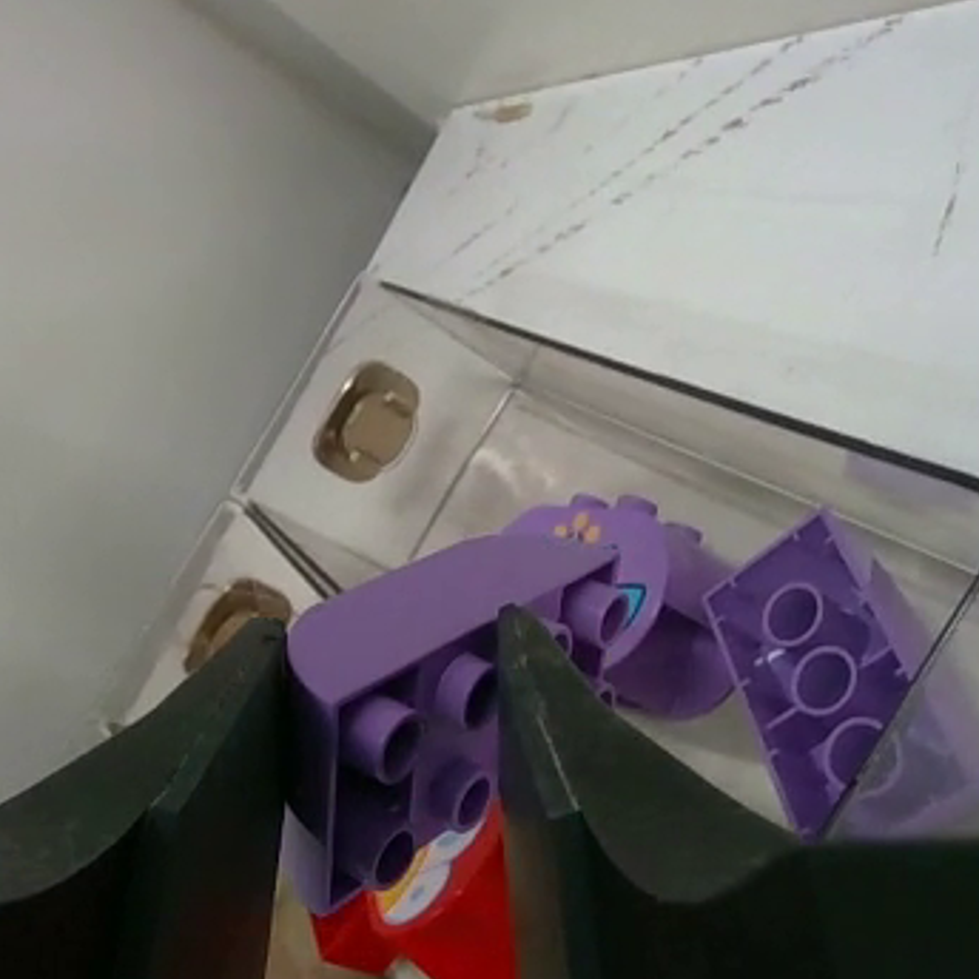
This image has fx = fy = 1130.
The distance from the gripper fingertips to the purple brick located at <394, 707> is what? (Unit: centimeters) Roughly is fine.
2 cm
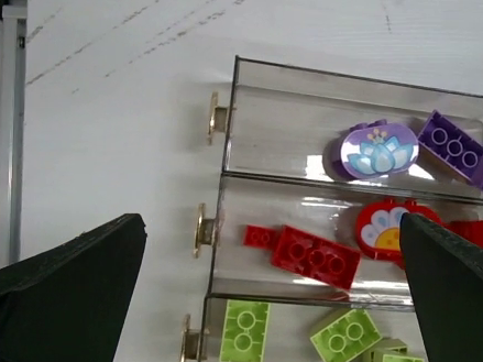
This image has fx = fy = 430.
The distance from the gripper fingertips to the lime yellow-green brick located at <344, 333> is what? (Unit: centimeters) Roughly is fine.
22 cm
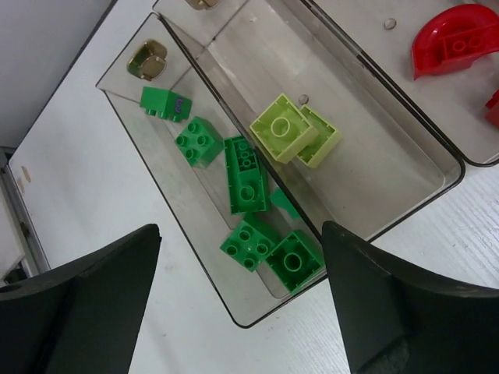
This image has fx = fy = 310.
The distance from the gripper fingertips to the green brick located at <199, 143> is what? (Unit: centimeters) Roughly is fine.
13 cm
